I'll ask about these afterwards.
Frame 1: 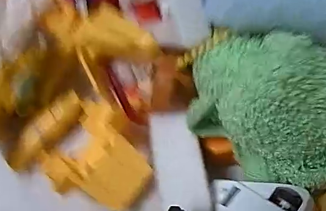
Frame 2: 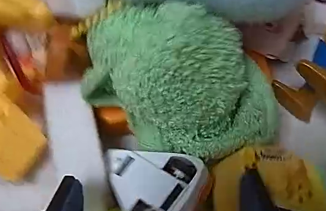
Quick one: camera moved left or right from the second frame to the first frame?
left
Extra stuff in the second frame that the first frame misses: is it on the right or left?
right
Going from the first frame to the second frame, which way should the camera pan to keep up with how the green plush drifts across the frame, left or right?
left
